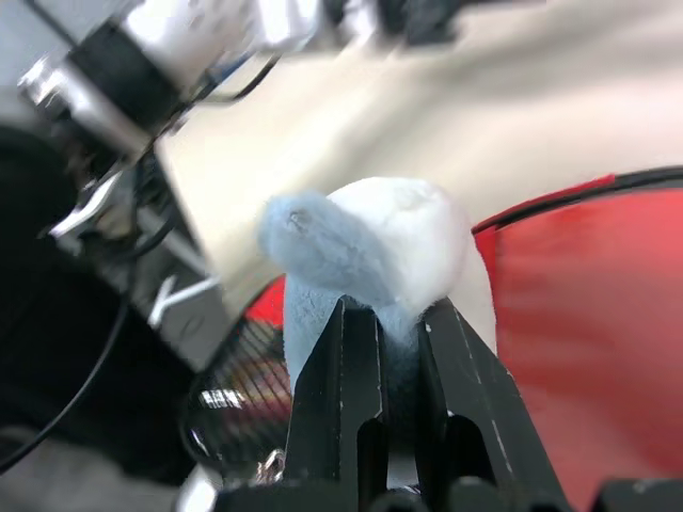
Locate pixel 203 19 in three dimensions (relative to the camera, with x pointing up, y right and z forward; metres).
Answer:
(0.128, -0.072, 0.226)

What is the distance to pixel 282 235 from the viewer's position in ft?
0.244

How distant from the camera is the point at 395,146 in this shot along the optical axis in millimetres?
324

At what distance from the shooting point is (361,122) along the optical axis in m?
0.369

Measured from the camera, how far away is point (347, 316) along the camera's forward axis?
7.3cm

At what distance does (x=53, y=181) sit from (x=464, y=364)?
24.3 cm

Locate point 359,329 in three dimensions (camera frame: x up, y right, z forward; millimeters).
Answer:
(-12, 4, 71)

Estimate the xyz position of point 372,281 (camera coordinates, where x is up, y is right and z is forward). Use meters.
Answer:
(-0.004, 0.007, 0.074)

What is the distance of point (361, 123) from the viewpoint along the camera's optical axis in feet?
1.206

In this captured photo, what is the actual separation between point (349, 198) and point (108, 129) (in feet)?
0.656

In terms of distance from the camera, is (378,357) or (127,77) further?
(127,77)

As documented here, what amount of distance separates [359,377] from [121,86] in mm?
226

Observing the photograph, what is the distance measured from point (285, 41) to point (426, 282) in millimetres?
217

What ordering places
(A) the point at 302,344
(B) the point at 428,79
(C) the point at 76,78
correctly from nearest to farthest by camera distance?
(A) the point at 302,344 < (C) the point at 76,78 < (B) the point at 428,79

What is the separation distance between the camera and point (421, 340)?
72 millimetres

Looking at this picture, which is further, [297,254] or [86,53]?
[86,53]

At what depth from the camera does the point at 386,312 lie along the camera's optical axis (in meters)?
0.073

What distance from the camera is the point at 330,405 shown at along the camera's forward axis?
0.204 ft

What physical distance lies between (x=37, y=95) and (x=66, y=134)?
2.2cm

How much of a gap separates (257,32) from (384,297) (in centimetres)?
22.4

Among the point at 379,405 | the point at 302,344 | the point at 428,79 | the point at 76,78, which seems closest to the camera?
the point at 379,405

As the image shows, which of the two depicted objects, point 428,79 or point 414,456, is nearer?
point 414,456

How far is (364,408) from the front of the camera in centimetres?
6.1
